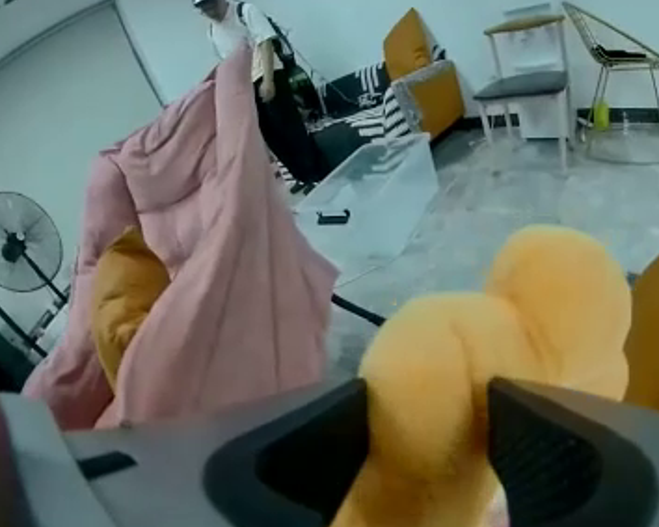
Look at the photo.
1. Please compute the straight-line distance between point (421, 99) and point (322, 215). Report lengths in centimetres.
Looks like 88.9 centimetres.
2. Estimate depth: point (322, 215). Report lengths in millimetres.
It's 1095 millimetres away.
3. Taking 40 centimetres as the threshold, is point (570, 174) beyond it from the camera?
yes
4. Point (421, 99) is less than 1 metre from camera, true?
no
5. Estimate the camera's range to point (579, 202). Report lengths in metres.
0.759 metres.
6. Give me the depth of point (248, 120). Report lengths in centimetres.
Looks like 44.6 centimetres.
